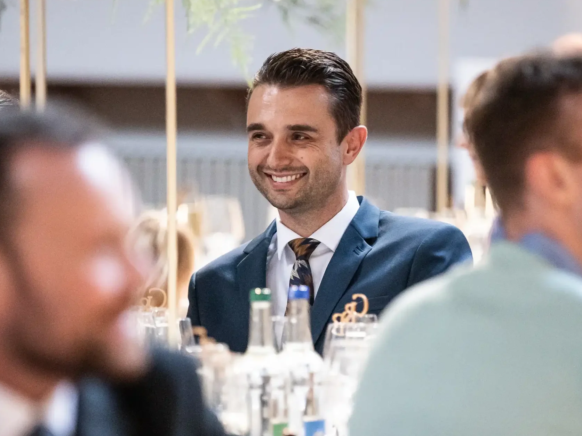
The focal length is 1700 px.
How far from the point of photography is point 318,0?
20.3 feet

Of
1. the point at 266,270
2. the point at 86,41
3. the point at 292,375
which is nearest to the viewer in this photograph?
the point at 292,375

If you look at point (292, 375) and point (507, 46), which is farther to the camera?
point (507, 46)

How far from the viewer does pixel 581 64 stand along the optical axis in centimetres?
211

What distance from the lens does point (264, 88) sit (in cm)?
469

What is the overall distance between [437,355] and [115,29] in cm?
390

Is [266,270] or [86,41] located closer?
[266,270]

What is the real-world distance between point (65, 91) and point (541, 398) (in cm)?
1120

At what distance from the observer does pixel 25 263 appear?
110 centimetres

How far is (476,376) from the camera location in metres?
1.98

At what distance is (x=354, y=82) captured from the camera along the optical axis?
4.84 m

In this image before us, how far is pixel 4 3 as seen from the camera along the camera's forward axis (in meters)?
5.39

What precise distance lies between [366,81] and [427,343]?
11.9 metres

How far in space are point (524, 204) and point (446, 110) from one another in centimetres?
1166

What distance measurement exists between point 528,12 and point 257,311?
1058 centimetres

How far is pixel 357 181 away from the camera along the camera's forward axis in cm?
832

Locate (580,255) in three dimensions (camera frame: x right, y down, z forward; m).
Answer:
(0.35, 0.04, 2.05)

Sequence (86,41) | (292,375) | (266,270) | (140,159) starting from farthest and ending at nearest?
1. (140,159)
2. (86,41)
3. (266,270)
4. (292,375)

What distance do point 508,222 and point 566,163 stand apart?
0.14m

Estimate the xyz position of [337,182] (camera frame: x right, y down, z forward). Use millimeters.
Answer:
(129, -100, 4723)

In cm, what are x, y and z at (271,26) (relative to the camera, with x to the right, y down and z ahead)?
(-7, -66, 586)

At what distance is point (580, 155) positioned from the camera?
2.02 m

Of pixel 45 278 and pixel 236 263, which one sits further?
pixel 236 263
